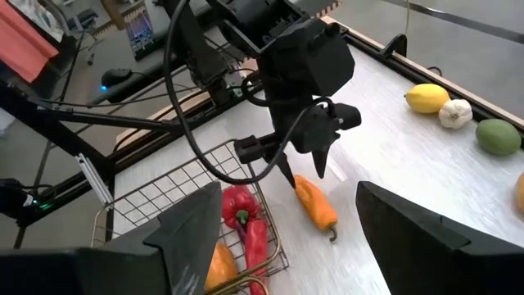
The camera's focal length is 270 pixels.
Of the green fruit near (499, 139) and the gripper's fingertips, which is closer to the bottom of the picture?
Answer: The gripper's fingertips
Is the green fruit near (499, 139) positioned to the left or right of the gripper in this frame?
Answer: Right
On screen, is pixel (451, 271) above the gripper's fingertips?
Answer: No
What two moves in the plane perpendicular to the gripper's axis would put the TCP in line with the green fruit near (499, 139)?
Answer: 33.8 cm right and 6.7 cm down
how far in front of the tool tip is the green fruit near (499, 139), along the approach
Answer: About 27.7 cm
